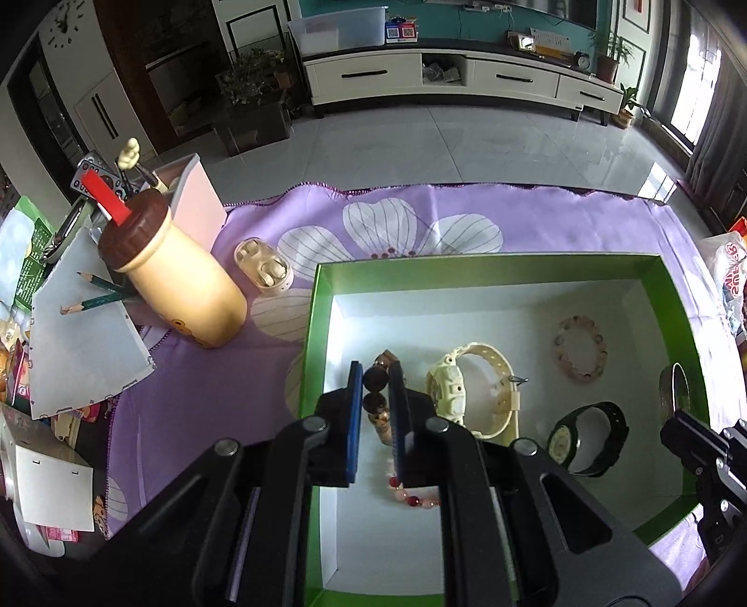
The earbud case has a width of 0.037 m.
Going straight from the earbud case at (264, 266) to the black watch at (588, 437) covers 0.312 m.
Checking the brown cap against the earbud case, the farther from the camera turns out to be the earbud case.
